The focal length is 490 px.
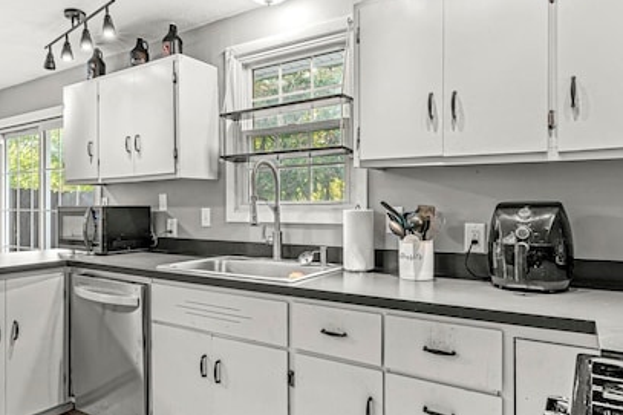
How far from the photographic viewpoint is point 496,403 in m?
1.52

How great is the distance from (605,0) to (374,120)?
0.90m

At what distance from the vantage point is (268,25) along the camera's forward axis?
2.88 meters

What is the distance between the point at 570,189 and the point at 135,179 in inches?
94.8

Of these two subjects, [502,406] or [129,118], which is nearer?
[502,406]

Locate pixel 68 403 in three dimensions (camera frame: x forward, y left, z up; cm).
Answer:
(284, 144, -116)

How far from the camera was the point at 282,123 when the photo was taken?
2.84 metres

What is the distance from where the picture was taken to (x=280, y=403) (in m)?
1.95

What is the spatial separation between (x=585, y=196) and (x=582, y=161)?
140 mm

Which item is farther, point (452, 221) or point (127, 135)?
point (127, 135)

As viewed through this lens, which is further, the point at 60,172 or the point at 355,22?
the point at 60,172

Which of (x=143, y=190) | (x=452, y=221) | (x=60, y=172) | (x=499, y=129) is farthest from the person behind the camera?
(x=60, y=172)

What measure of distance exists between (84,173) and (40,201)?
146cm

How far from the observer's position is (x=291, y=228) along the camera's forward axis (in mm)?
2776

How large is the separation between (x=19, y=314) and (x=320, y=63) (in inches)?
84.1

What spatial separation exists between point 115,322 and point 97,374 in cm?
35

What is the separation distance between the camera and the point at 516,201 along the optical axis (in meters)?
2.11

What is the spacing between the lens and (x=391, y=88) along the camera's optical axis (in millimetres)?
2105

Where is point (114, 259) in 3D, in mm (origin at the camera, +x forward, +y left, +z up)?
(2810, 1151, -303)

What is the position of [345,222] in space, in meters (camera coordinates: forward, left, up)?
(2.35, -0.16, -0.07)

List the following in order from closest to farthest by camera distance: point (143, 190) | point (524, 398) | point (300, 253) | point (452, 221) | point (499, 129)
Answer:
point (524, 398), point (499, 129), point (452, 221), point (300, 253), point (143, 190)

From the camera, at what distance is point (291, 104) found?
8.46 ft

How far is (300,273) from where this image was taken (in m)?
2.47
